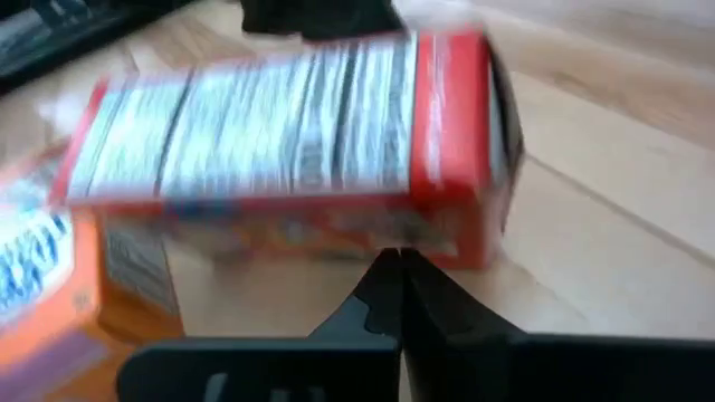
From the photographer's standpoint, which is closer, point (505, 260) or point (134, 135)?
point (134, 135)

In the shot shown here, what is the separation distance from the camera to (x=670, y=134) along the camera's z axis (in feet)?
0.462

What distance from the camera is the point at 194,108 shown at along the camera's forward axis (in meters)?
0.100

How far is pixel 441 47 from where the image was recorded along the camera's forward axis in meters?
0.088

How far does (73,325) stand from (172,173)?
0.184 feet

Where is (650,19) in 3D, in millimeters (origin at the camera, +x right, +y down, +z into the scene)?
(154, -98, 191)

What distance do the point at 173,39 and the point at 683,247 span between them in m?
0.416

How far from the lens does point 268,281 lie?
143 mm

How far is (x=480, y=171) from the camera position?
75 mm

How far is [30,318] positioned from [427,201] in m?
0.124

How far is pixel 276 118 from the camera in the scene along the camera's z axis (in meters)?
0.092

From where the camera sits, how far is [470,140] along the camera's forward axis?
0.252ft

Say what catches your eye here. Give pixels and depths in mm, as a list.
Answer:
- box (302,151): 87 mm

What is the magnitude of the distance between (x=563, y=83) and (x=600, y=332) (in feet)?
0.406

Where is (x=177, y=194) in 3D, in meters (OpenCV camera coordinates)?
(-0.047, -0.002, 0.092)

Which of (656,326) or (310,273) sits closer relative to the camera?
(656,326)

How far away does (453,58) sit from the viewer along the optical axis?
0.086 m

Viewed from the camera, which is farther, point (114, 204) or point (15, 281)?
point (15, 281)
